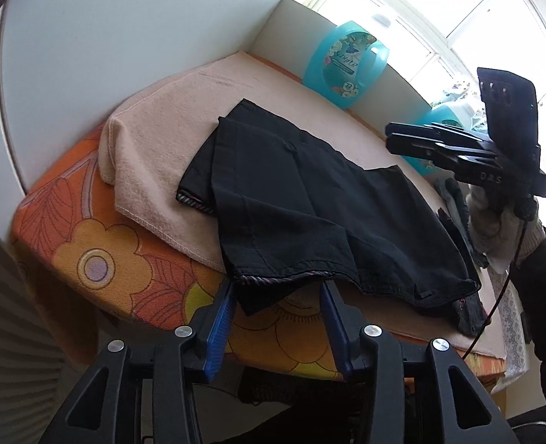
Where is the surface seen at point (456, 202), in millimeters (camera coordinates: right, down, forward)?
(580, -64, 576)

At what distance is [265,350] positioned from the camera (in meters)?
0.128

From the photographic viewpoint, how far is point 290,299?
6.17 inches

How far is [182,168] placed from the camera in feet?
0.572

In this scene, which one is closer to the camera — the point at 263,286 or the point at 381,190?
the point at 263,286

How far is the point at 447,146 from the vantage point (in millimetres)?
135

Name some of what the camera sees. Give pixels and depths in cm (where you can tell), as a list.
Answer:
- orange flowered mattress [103, 262]: 11.0 cm
- window wall [281, 35]
- peach blanket [160, 132]: 18.4 cm
- black pants [306, 208]

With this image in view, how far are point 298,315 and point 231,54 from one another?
0.515 meters

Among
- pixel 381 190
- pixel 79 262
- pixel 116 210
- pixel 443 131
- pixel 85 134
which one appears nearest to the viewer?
pixel 79 262

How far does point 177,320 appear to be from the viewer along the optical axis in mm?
115

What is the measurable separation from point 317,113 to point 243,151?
0.860 ft

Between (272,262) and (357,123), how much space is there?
514mm

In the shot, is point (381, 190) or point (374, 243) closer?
point (374, 243)

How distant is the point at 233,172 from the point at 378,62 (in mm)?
523

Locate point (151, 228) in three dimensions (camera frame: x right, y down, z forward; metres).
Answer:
(-0.075, 0.004, 0.132)

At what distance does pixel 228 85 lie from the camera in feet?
0.990

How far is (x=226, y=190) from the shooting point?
6.71 inches

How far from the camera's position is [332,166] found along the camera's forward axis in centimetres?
27.8
